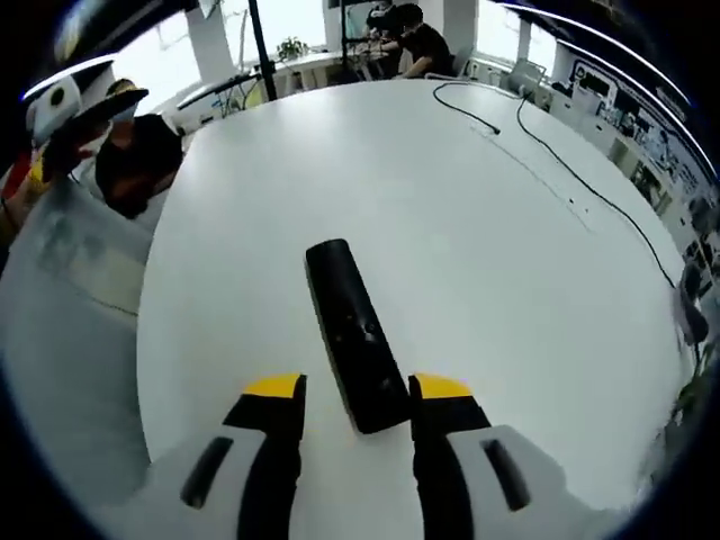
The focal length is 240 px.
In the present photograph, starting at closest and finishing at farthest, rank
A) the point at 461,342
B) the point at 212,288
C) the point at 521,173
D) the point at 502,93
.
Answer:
the point at 461,342 < the point at 212,288 < the point at 521,173 < the point at 502,93

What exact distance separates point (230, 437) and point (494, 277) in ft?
0.694

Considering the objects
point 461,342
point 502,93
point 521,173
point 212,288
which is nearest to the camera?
point 461,342

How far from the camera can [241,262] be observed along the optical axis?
0.696ft

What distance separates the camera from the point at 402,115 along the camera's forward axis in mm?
393

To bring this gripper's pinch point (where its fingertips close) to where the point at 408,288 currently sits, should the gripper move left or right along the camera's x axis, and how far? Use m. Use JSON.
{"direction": "right", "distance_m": 0.029}

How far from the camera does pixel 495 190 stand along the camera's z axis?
24.9 cm

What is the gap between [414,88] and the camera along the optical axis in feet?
1.781

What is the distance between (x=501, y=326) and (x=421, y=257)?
91 mm

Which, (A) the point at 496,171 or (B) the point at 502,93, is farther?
(B) the point at 502,93

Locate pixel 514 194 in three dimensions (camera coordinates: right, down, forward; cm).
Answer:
(20.2, -9.7, 24.5)

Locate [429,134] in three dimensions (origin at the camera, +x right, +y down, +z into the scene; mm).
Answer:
(119, -226, 337)

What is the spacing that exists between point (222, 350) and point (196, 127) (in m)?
4.422

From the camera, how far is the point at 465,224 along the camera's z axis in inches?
8.60

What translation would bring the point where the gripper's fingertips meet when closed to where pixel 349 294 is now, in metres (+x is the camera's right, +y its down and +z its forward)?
(-0.017, -0.038, 0.035)

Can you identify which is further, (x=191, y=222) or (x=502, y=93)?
(x=502, y=93)

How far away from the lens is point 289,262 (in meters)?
0.207

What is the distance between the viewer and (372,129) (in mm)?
352

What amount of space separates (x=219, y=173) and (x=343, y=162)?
212mm

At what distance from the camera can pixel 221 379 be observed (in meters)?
0.150

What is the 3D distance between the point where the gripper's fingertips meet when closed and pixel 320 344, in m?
0.053

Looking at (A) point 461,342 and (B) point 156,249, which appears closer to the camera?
(A) point 461,342

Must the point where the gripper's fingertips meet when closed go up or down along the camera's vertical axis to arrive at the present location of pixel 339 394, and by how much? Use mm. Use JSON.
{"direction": "down", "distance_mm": 29}

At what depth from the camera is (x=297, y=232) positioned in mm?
227

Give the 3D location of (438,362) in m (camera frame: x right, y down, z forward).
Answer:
(0.056, 0.065, 0.150)

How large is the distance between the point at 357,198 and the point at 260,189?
5.20 inches

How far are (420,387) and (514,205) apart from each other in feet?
0.832
